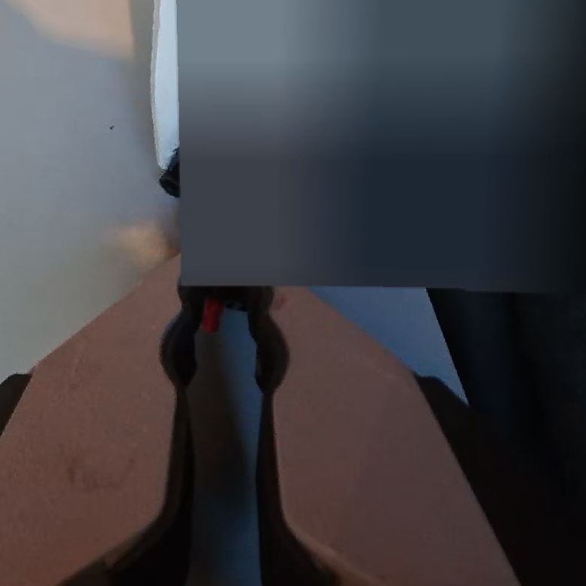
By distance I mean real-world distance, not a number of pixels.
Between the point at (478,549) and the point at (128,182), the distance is 117 millimeters.
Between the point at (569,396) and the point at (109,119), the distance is 149 millimeters.
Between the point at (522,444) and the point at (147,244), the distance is 134 millimeters.
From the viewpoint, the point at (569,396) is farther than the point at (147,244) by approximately 33 millimeters.
